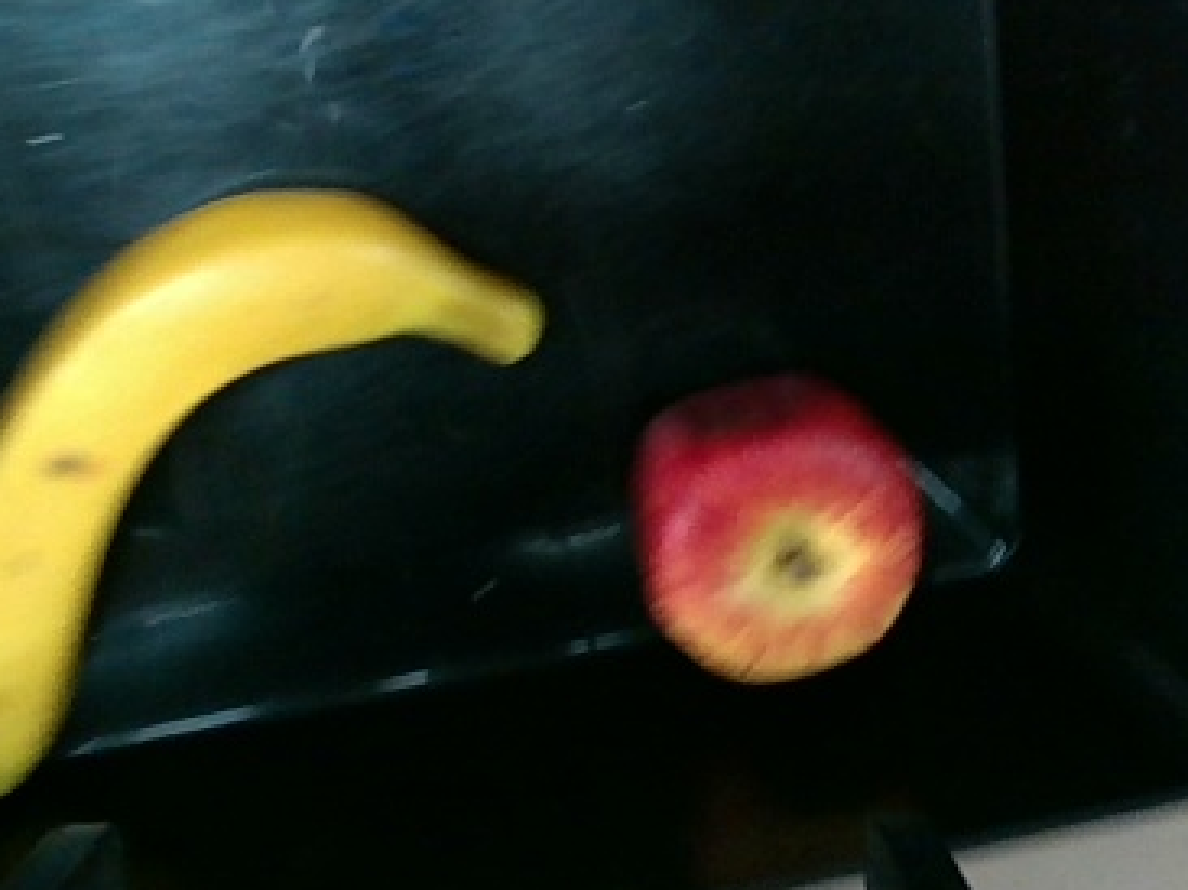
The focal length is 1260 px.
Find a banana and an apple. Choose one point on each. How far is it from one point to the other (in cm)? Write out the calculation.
Banana: at (264, 277), depth ≈ 28.0 cm
Apple: at (777, 495), depth ≈ 28.3 cm
Gap in the image plane ≈ 12.4 cm
Depth gap = 28.3 - 28.0 = 0.3 cm
Total distance = √(gap in the image plane² + depth gap²) = √(12.4² + 0.3²) = 12.4 cm
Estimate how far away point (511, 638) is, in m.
0.348
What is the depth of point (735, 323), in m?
0.330
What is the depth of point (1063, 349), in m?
0.318
